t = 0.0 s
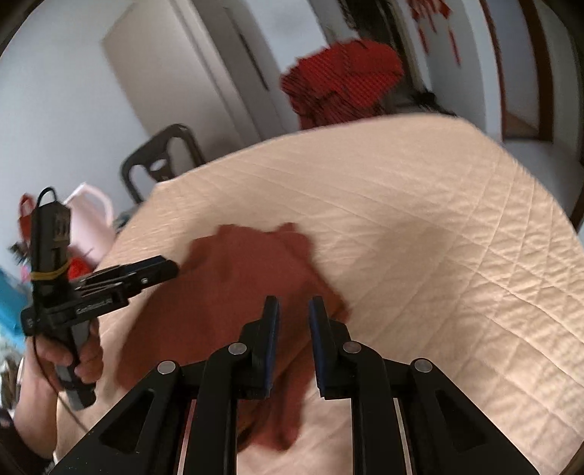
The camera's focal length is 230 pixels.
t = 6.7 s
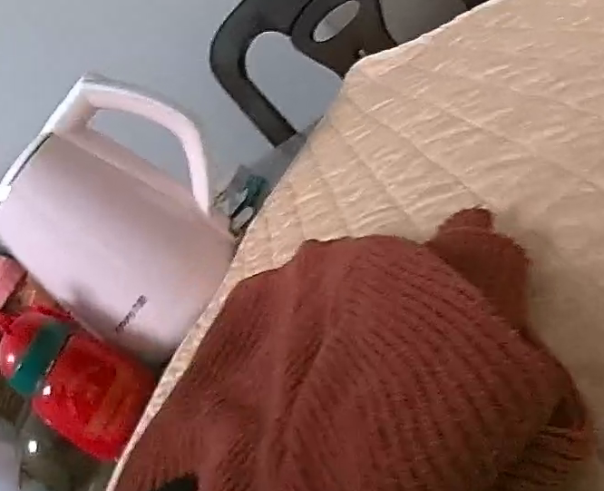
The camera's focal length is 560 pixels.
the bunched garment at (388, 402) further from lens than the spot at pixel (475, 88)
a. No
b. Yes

a

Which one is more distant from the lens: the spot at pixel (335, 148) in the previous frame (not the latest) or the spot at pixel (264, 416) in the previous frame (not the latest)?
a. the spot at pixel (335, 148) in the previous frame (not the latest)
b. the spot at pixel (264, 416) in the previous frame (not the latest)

a

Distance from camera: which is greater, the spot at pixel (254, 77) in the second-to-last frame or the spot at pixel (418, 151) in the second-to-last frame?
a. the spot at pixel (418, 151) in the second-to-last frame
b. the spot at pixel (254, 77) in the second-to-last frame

b

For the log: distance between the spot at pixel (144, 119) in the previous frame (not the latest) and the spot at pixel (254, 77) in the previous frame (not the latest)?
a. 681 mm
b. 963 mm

a

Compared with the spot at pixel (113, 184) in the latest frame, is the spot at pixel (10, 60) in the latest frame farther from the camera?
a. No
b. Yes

b

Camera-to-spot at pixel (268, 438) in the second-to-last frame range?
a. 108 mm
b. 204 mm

a

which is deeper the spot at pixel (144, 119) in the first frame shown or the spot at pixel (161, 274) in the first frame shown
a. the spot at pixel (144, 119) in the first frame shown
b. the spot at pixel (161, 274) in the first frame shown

a

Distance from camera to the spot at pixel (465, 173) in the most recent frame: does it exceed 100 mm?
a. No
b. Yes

b

